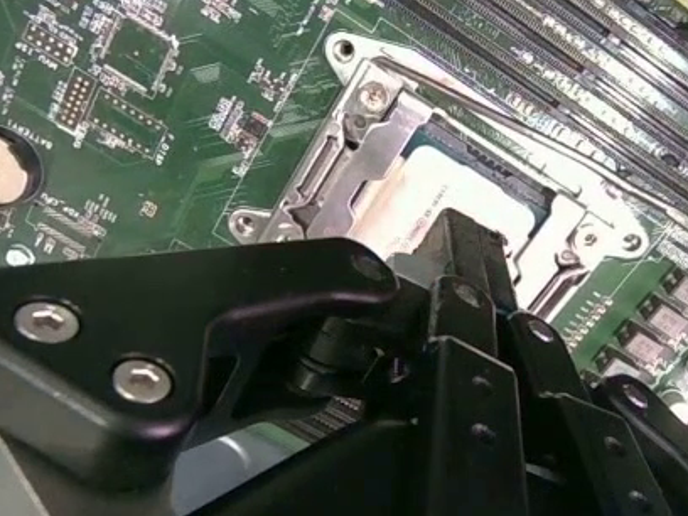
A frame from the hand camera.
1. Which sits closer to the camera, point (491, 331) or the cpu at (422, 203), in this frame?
That's point (491, 331).
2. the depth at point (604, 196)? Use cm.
17.8 cm or so.
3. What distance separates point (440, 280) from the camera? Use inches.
Depth: 4.8 in.
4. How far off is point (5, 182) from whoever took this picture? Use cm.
That's 19.6 cm.
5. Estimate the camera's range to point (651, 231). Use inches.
Around 7.1 in.
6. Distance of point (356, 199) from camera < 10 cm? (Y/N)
N.
